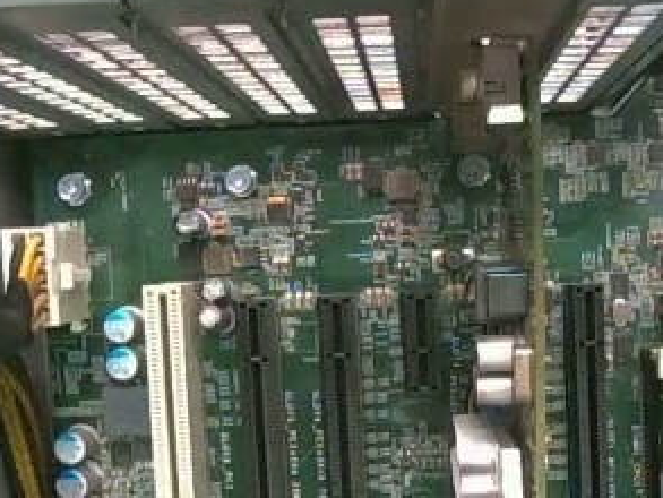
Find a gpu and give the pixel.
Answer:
(492, 492)

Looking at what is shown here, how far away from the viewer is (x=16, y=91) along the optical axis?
0.18m

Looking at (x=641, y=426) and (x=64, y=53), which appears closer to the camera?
(x=64, y=53)

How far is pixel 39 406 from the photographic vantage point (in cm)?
23.3

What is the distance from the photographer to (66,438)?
0.746 feet

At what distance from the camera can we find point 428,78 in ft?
0.59

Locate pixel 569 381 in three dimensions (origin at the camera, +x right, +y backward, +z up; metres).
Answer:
(0.060, -0.218, -0.033)

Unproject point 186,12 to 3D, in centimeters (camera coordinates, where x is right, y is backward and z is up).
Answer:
(-1.9, -12.7, 3.2)

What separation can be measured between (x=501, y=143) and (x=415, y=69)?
55 millimetres

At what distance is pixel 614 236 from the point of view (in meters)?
0.22

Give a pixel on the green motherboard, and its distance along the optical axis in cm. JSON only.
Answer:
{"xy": [336, 209], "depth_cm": 22.8}

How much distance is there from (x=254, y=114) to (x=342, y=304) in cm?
5.0

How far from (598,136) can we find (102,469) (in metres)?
0.15

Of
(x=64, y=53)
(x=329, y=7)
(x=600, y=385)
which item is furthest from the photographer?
(x=600, y=385)

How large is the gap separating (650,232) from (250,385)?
108 millimetres

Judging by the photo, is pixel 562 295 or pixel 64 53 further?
pixel 562 295

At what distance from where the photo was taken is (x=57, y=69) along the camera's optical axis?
6.34 inches

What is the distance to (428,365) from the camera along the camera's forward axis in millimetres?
219

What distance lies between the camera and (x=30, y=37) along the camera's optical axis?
140mm
